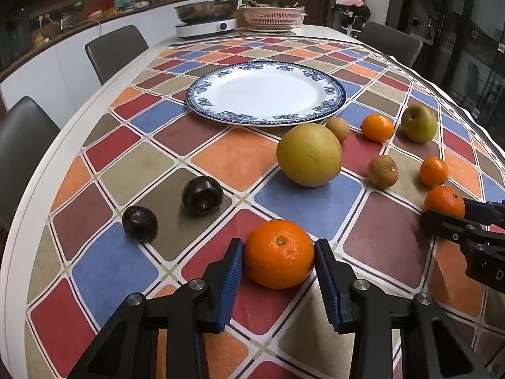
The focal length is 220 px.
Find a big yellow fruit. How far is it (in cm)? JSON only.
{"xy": [309, 155], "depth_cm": 14.5}
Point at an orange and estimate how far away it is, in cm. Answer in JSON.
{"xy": [280, 253], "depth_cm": 10.0}
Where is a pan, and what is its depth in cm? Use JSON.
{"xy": [206, 10], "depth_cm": 53.8}
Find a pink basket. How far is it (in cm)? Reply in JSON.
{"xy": [273, 17], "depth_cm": 59.3}
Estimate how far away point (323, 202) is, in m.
0.165
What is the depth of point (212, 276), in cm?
8.3
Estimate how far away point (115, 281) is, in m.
0.110
